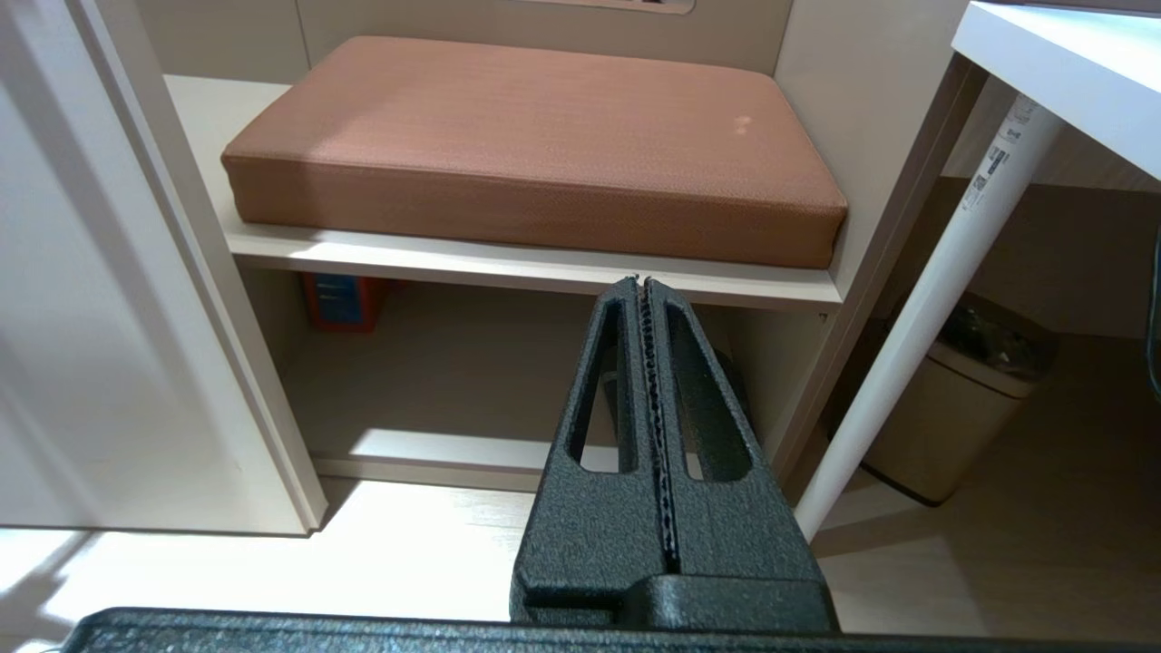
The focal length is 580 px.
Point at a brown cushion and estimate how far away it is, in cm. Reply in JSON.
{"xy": [469, 141], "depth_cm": 66.7}
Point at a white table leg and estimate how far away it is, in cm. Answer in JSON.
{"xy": [1029, 128], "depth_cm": 43.7}
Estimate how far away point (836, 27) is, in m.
0.716
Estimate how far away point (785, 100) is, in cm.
85.5
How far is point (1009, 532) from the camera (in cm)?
92.5
